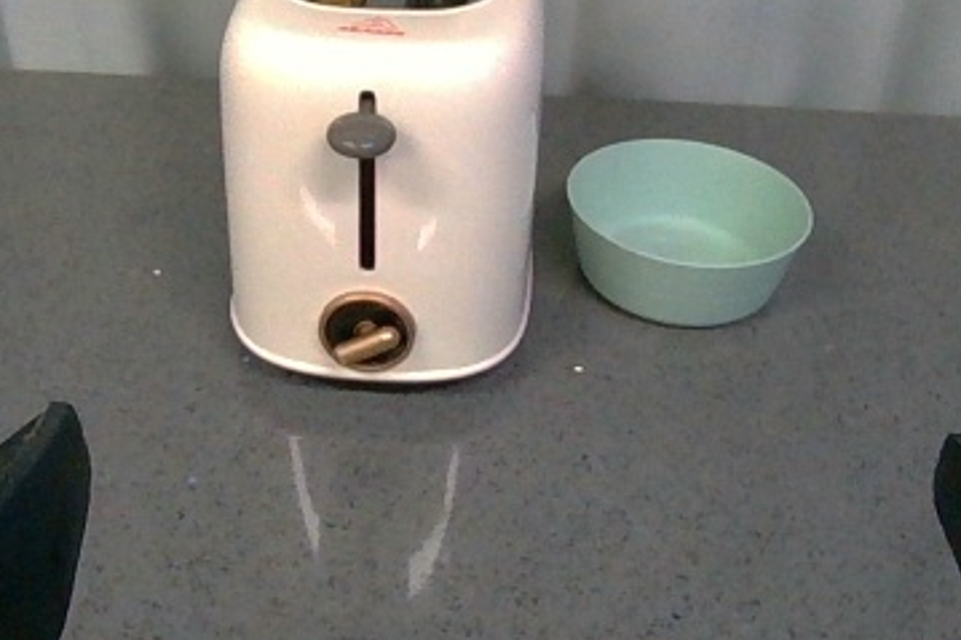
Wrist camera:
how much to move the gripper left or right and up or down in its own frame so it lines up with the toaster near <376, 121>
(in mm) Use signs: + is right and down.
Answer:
-20, 87
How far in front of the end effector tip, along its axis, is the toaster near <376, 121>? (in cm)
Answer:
26.5
